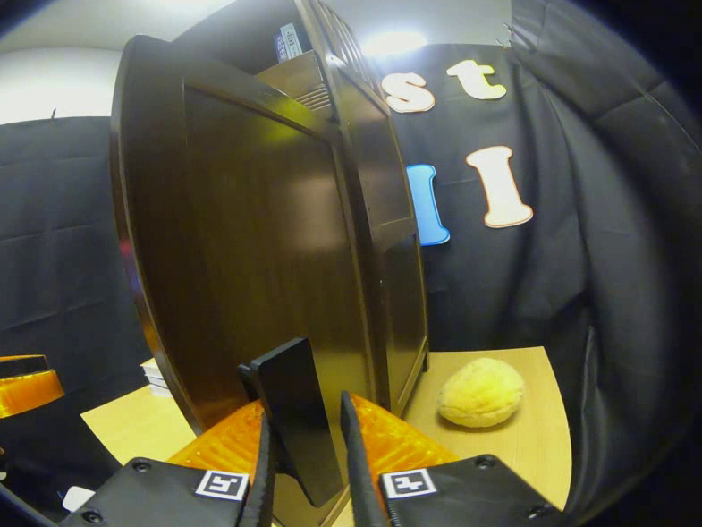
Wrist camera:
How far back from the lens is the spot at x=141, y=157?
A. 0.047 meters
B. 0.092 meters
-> B
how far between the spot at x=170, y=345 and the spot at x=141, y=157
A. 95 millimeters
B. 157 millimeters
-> A
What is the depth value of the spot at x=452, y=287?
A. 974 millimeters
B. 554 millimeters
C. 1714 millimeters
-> A
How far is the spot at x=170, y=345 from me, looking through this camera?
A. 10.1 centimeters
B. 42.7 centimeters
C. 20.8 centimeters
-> A
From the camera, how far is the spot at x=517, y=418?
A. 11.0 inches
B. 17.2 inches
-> B
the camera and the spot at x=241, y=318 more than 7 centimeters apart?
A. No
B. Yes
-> B
